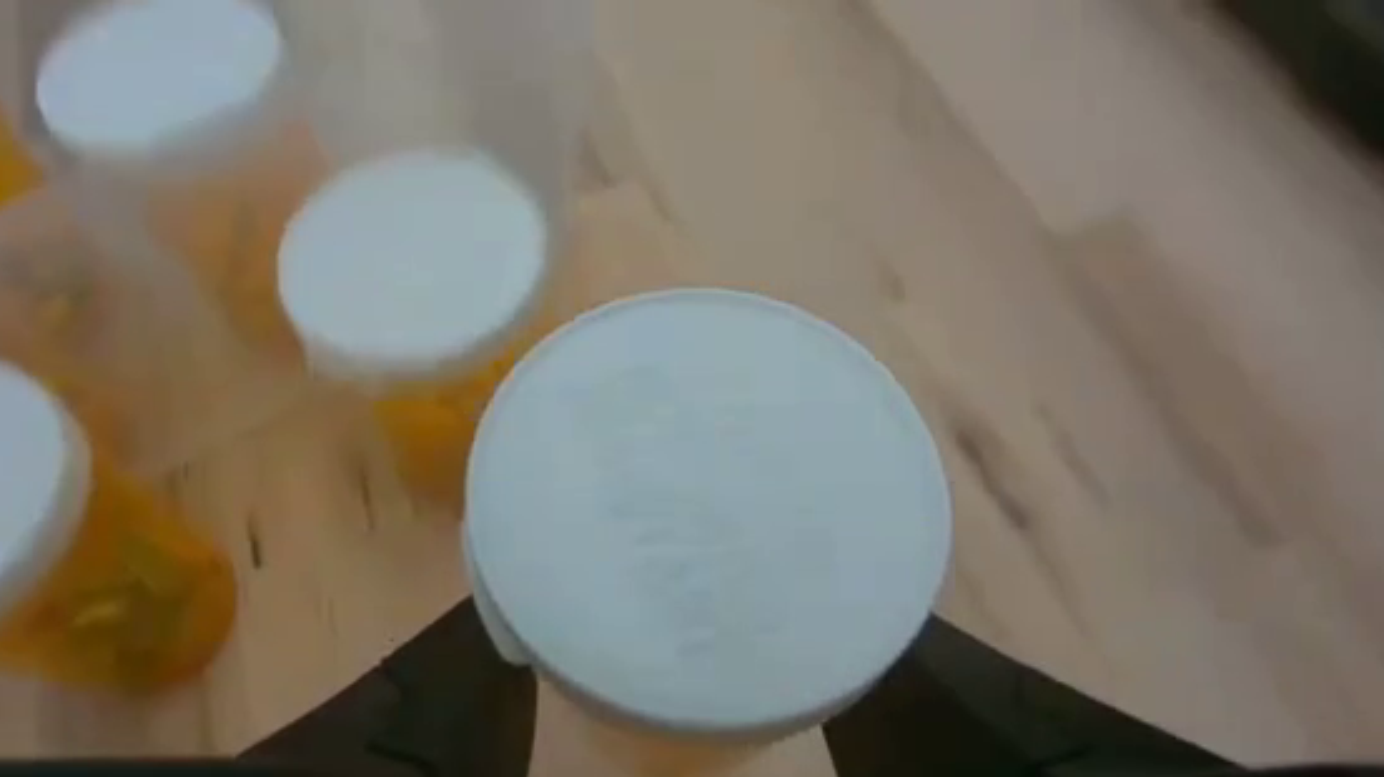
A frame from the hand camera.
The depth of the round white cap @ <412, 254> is 13.2 centimetres.
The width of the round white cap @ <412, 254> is 4.4 centimetres.
